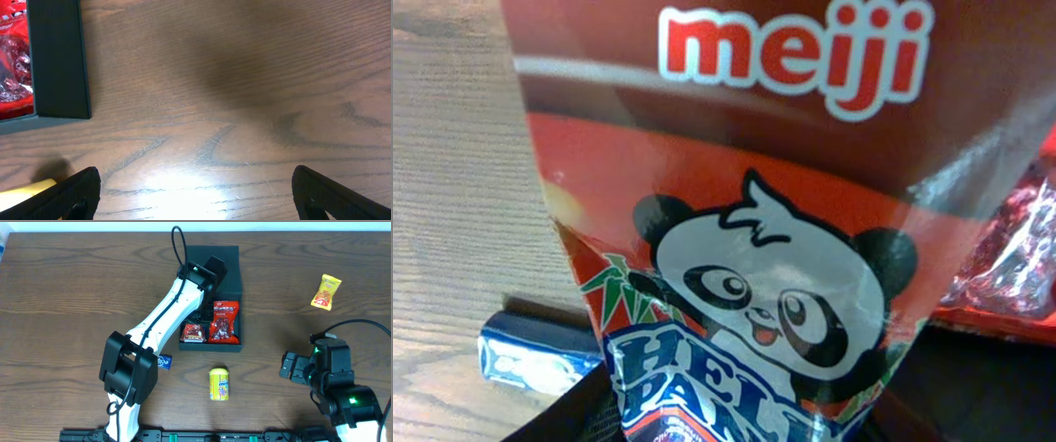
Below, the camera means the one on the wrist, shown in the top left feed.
Tell me how much farther the gripper must advance to line up with the container at <58, 61>. No need to be exact. Say it as you would aloud. -> Fourteen centimetres.
Horizontal and vertical move so the jaws point at the container at <58, 61>? No need to be exact. Say it as you would aloud. -> Fifteen centimetres left; three centimetres up.
